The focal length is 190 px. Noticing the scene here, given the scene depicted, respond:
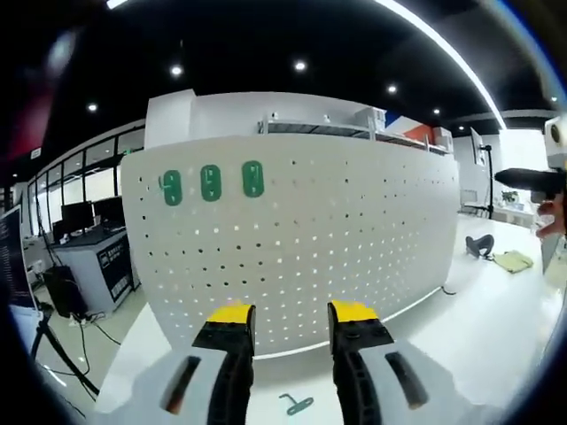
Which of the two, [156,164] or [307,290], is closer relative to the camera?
[156,164]

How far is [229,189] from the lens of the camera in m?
0.22

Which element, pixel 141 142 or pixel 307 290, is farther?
pixel 141 142

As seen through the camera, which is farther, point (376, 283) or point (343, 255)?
point (376, 283)

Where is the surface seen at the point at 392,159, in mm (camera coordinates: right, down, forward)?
(176, -96, 270)

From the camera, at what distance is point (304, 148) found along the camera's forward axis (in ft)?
0.76

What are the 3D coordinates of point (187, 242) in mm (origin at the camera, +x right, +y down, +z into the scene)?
(-130, 33, 215)

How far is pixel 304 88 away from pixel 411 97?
7.248 feet

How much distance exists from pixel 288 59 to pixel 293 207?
283.8 centimetres

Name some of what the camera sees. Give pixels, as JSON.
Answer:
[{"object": "white table", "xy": [496, 328]}]

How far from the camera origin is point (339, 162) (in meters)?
0.25

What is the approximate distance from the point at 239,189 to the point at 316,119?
114.71 inches

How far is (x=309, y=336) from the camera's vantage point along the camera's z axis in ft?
0.95

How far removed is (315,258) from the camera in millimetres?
263

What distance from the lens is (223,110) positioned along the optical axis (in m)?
2.31

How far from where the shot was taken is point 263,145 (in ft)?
0.72

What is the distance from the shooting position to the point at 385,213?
0.926 feet

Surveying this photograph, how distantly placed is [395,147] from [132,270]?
8.332 ft
